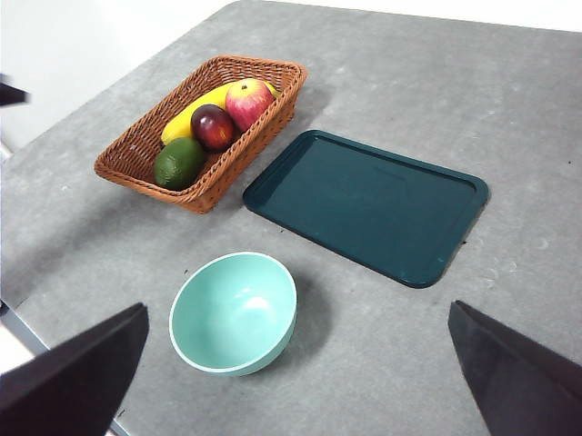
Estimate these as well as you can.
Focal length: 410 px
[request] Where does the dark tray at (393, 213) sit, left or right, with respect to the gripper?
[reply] right
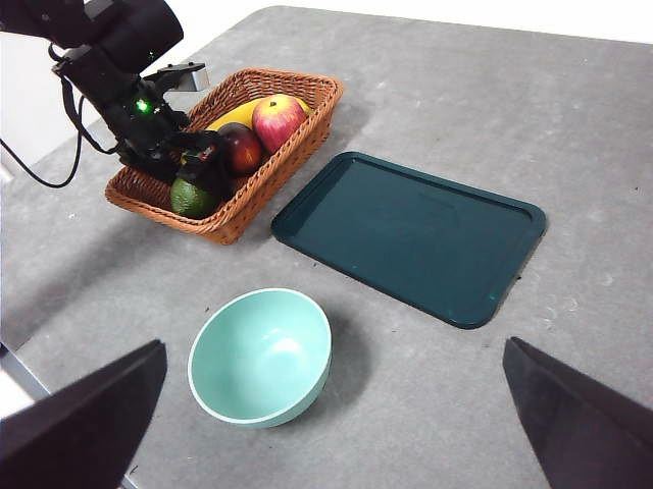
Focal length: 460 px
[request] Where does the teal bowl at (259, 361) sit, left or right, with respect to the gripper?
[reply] left
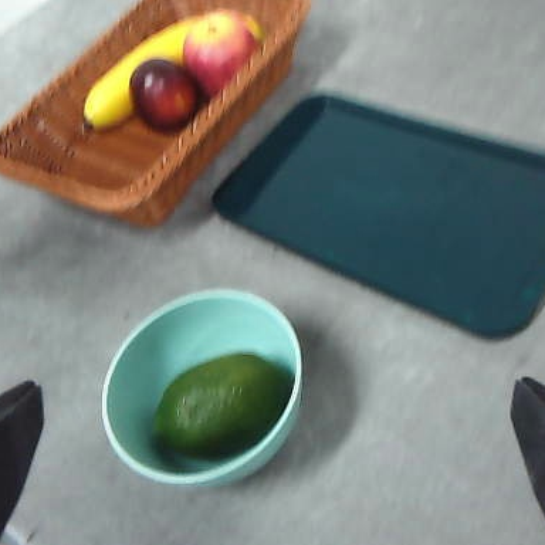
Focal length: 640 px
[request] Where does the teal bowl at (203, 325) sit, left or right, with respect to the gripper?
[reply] left
